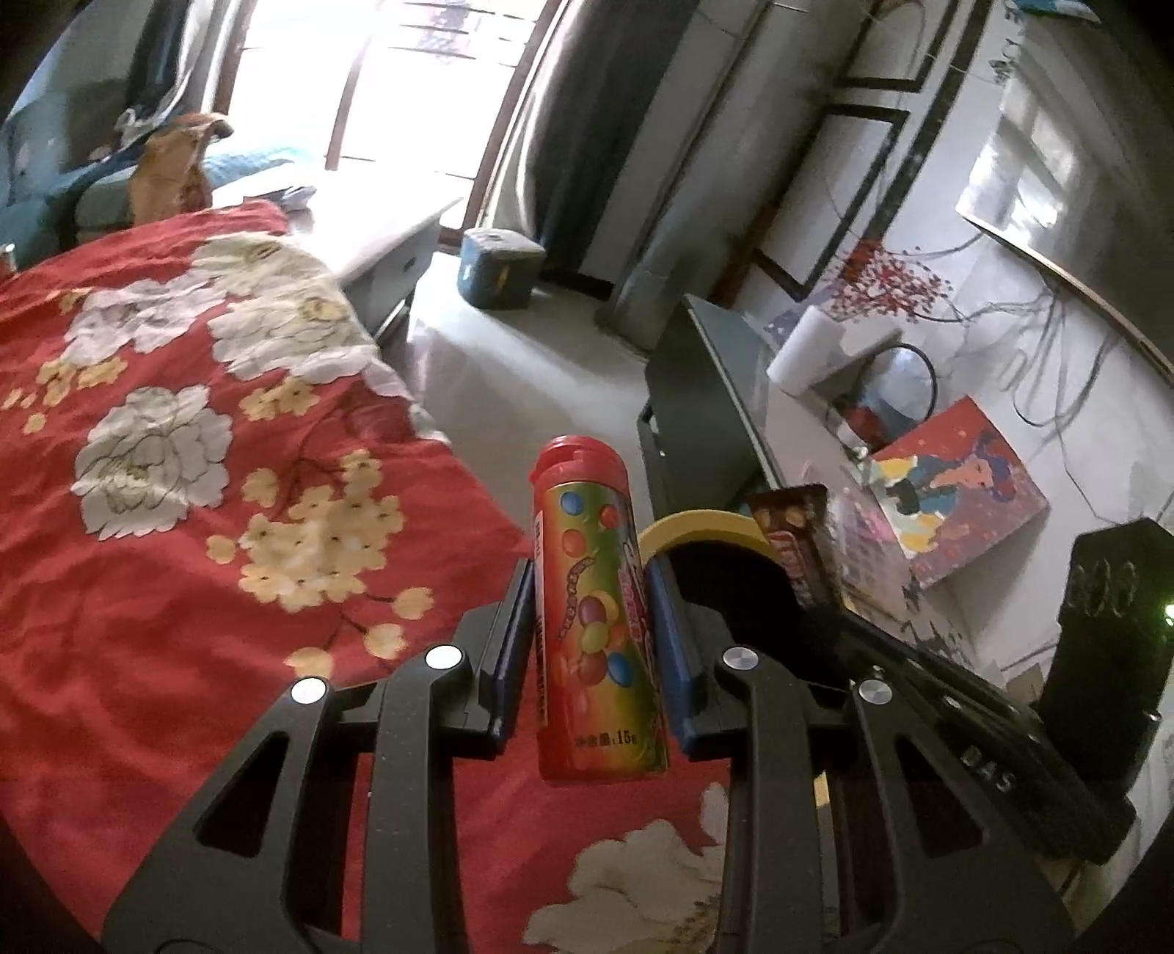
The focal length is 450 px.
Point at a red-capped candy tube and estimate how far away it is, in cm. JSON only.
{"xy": [594, 624], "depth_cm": 9.8}
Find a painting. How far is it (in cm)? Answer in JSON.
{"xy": [954, 500], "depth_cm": 61.0}
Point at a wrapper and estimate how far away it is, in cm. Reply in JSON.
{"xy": [795, 547], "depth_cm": 15.2}
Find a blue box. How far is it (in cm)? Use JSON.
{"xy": [503, 267], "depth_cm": 149.3}
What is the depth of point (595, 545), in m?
0.11
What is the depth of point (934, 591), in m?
0.61
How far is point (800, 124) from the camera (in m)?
1.20
